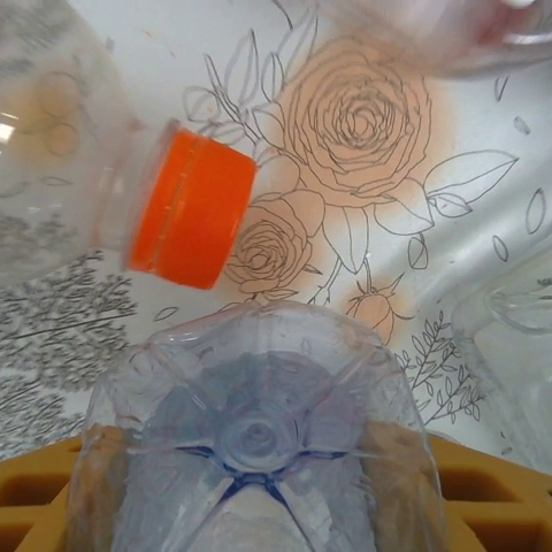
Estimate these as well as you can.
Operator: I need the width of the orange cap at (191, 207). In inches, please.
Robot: 0.7 in
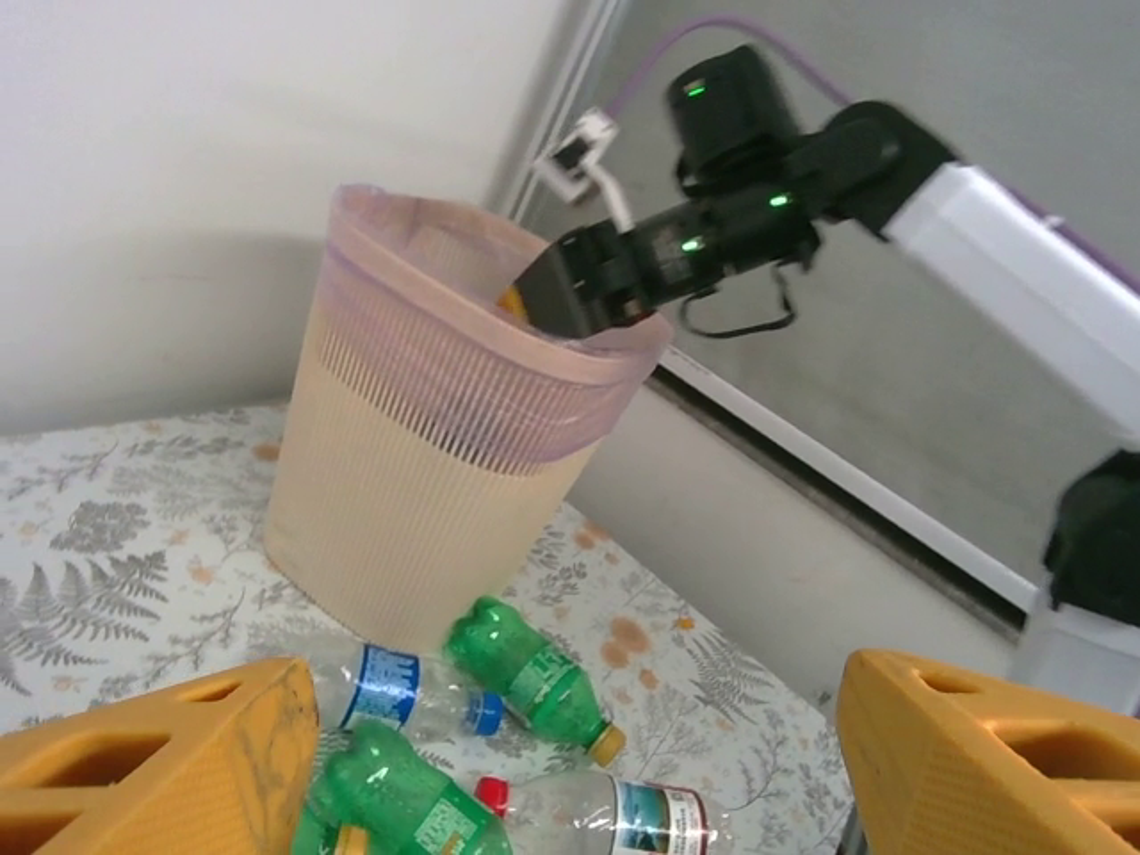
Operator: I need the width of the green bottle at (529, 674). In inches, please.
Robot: 2.3 in
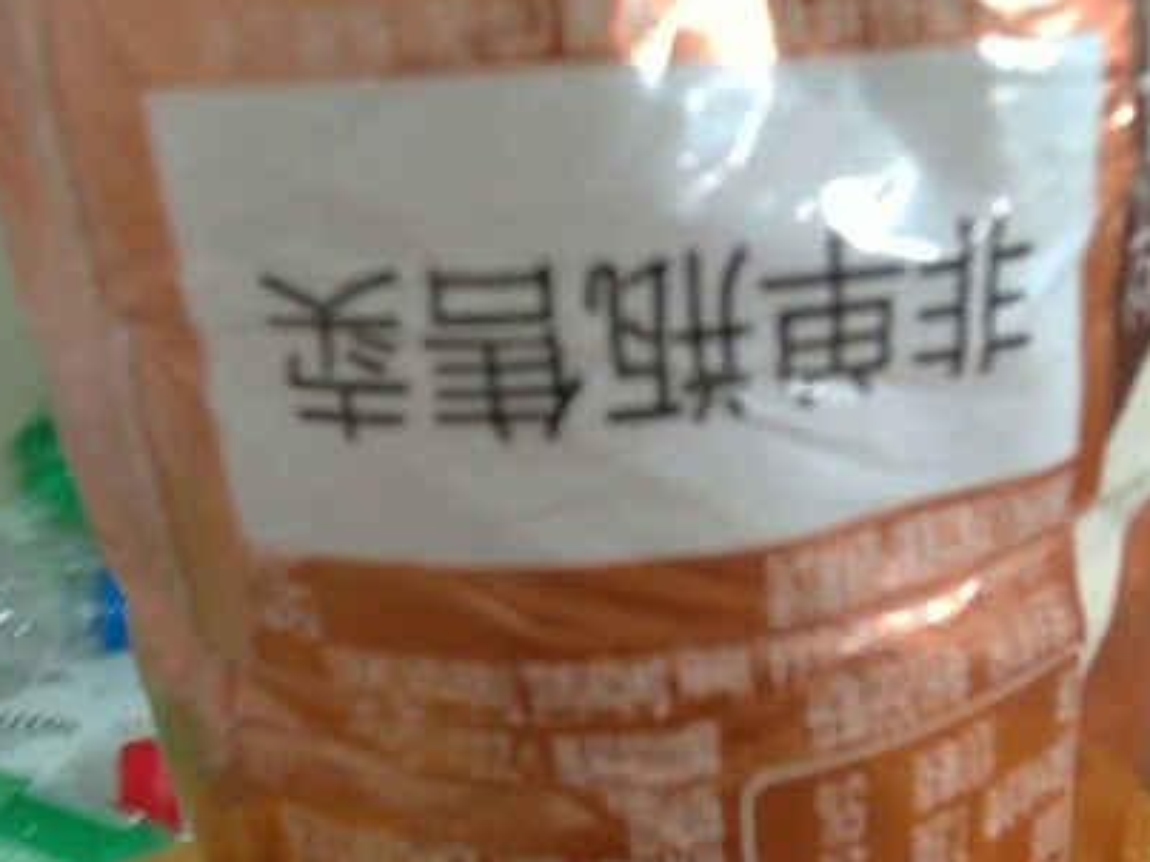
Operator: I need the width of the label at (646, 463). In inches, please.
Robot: 0.8 in
